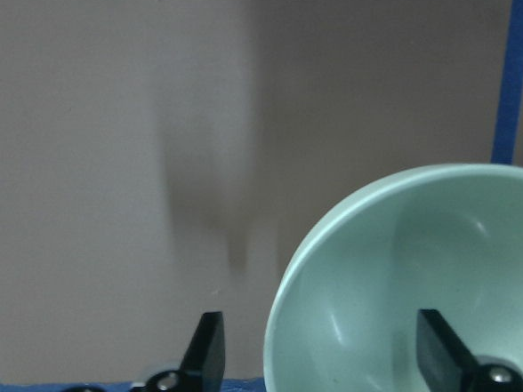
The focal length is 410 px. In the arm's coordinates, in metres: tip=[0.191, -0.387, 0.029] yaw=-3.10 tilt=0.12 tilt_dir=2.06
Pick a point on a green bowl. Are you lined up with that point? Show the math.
Green bowl: pixel (467, 241)
Spot straight below the gripper: (315, 310)
Offset right in the picture: about 0.069 m
Offset up in the picture: about 0.023 m
Picture right, in the arm's axes = (cos(yaw), sin(yaw)) = (cos(-3.10), sin(-3.10)) = (-0.999, -0.042)
Picture up, in the arm's axes = (-sin(yaw), cos(yaw)) = (0.042, -0.999)
Move = offset right * picture right + offset up * picture up = 0.069 * (-0.999, -0.042) + 0.023 * (0.042, -0.999) = (-0.068, -0.026) m
Goal = tip + move = (0.191, -0.387) + (-0.068, -0.026) = (0.123, -0.413) m
Distance to move = sqrt((-0.068)^2 + (-0.026)^2) = 0.073 m
Lined up (within 0.02 m)? 0.073 >= 0.02, so no
